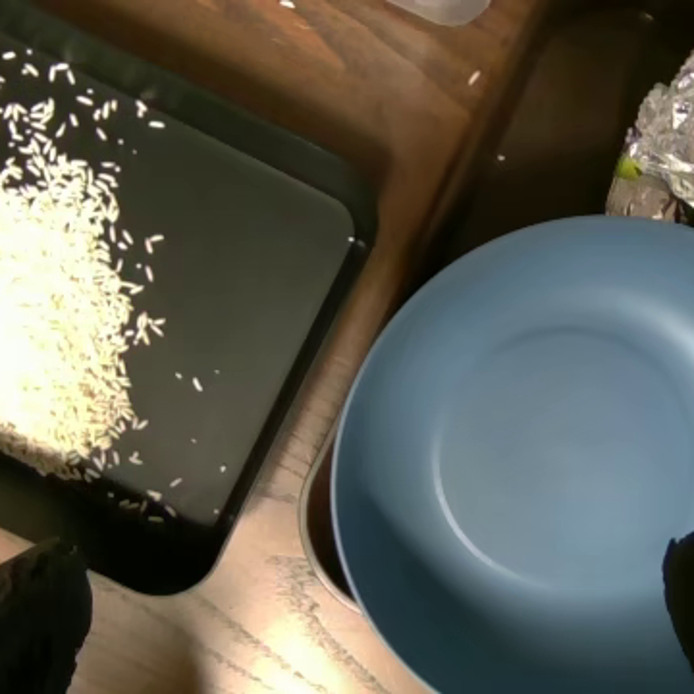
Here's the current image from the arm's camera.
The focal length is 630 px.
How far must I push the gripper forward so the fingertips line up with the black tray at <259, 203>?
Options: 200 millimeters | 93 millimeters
200 millimeters
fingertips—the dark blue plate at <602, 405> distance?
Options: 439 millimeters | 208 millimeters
208 millimeters
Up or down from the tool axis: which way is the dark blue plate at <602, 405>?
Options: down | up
down
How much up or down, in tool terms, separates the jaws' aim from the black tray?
up 10 millimeters
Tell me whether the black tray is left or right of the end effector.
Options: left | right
left
